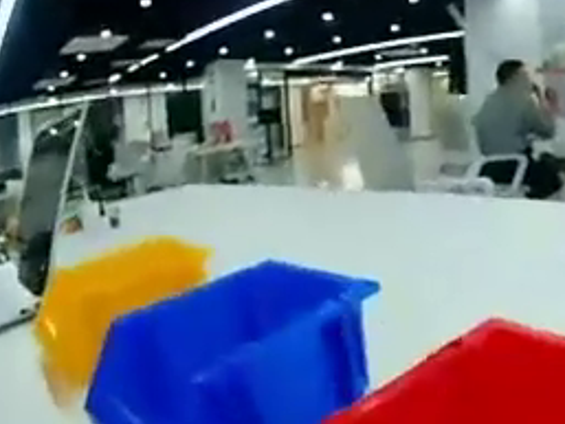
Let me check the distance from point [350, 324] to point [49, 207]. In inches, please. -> 19.5 in
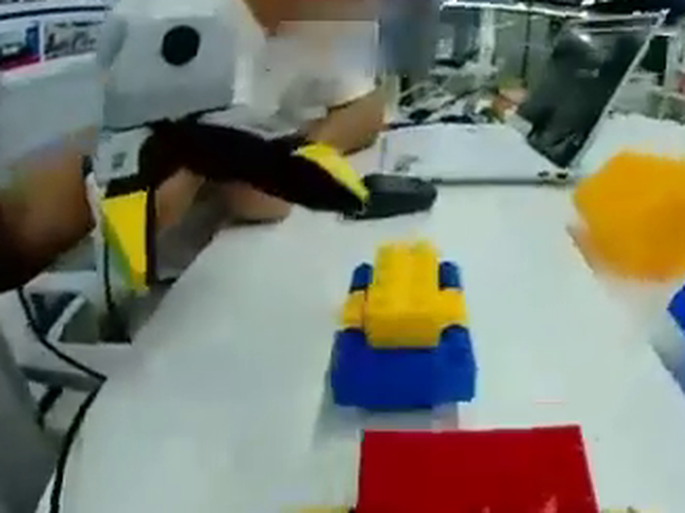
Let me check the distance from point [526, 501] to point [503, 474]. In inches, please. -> 0.4 in
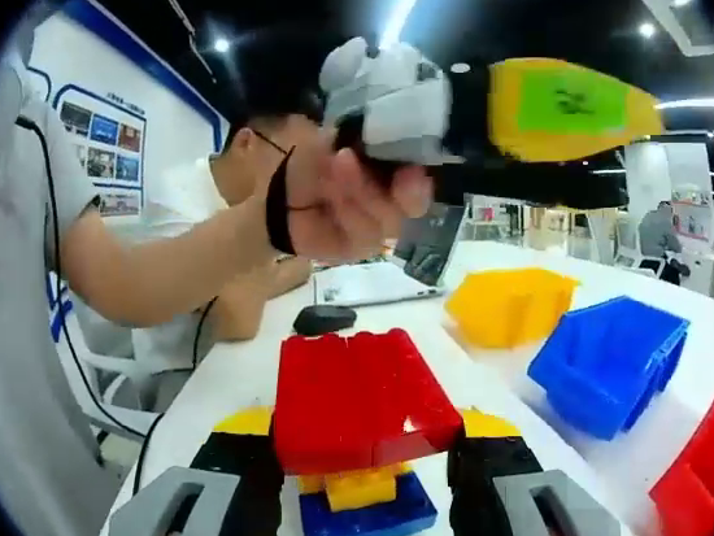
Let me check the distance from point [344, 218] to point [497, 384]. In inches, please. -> 8.9 in
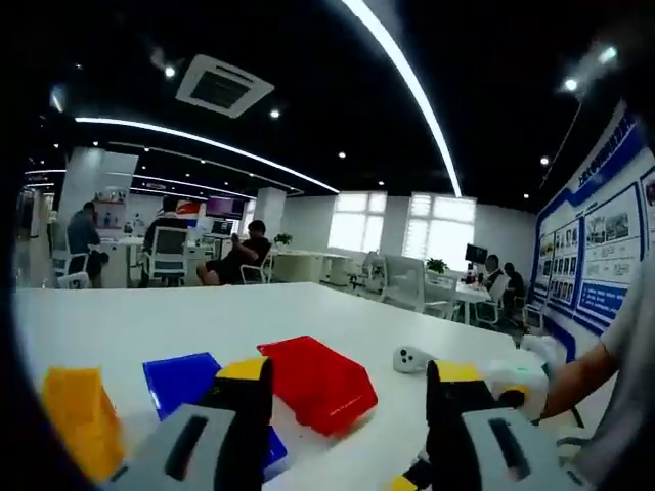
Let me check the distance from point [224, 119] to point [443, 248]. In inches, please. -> 190.6 in
